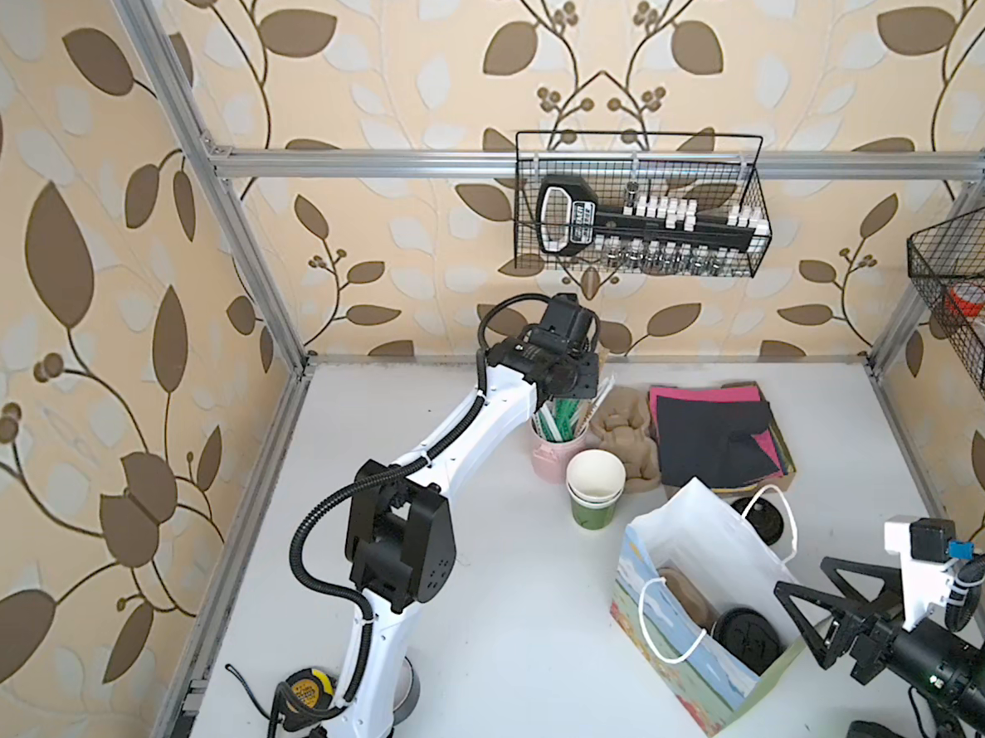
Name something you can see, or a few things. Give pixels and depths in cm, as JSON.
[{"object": "black tool in basket", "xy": [568, 218], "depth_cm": 85.5}]
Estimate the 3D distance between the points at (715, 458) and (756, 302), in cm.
35.4
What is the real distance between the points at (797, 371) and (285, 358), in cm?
103.5
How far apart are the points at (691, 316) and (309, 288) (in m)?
0.725
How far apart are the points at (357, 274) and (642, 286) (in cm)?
52.2
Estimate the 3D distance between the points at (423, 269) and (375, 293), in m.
0.114
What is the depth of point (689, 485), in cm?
73.4
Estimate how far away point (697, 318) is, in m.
1.185
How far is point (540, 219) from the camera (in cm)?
86.0
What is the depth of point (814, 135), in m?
0.912
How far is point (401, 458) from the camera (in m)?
0.583
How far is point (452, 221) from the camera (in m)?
1.027
